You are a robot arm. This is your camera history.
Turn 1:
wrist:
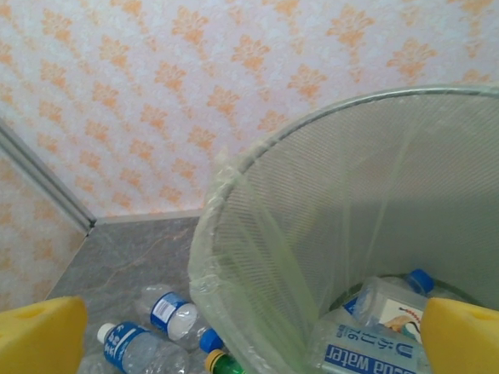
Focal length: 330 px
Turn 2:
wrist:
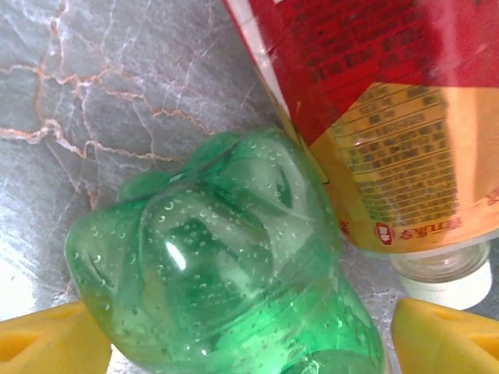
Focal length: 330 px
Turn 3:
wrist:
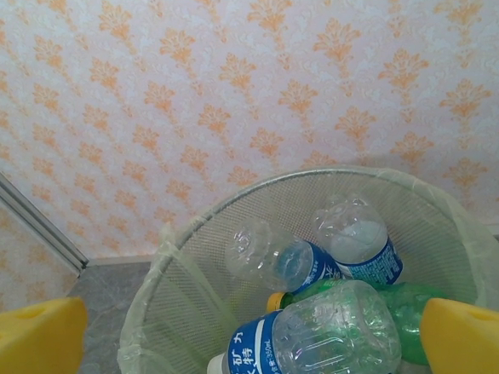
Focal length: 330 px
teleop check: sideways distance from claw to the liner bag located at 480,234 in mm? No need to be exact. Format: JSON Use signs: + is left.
{"left_mm": -141}
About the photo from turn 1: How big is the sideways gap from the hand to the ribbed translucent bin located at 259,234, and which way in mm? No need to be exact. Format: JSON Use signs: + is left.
{"left_mm": -4}
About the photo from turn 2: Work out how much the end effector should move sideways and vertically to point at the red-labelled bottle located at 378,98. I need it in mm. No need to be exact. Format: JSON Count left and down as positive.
{"left_mm": -26, "down_mm": -59}
